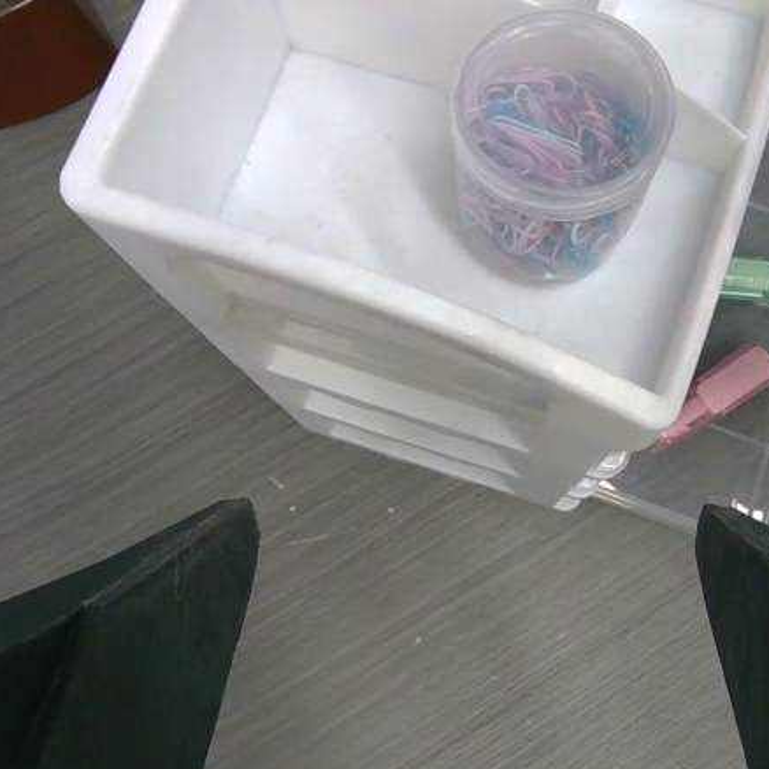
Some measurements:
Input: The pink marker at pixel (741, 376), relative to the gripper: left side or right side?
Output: right
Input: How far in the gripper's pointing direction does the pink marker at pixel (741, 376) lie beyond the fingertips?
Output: approx. 0.211 metres
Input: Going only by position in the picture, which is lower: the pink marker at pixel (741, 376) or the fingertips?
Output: the fingertips
